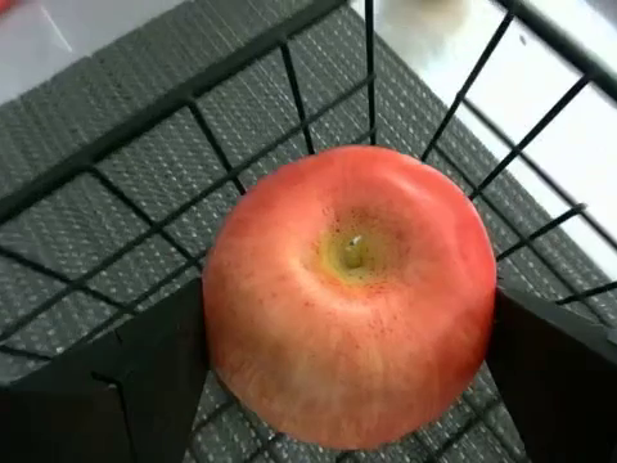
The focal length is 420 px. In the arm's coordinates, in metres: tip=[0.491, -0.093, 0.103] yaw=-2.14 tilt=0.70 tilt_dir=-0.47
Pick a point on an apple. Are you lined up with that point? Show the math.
Apple: pixel (348, 277)
Where the gripper would land if it went straight down: (357, 298)
Gap right in the picture: about -0.002 m
Gap up in the picture: about 0.001 m
Picture right, in the arm's axes = (cos(yaw), sin(yaw)) = (cos(-2.14), sin(-2.14)) = (-0.539, -0.842)
Picture up, in the arm's axes = (-sin(yaw), cos(yaw)) = (0.842, -0.539)
Move = gap right * picture right + gap up * picture up = -0.002 * (-0.539, -0.842) + 0.001 * (0.842, -0.539) = (0.002, 0.001) m
Goal = tip + move = (0.491, -0.093) + (0.002, 0.001) = (0.493, -0.092) m
Distance to move = sqrt(0.002^2 + 0.001^2) = 0.002 m
Lined up (within 0.02 m)? 0.002 < 0.02, so yes
